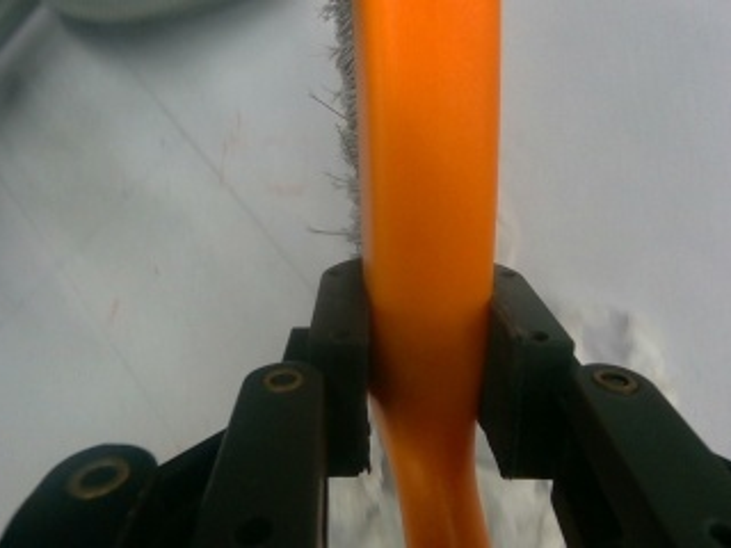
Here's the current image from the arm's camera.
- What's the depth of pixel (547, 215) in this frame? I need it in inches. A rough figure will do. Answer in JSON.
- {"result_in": 8}
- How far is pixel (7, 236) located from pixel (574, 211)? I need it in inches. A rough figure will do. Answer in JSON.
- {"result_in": 11}
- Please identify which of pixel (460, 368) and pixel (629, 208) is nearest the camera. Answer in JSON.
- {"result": "pixel (460, 368)"}
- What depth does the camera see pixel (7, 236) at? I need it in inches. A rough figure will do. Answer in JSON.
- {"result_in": 10}
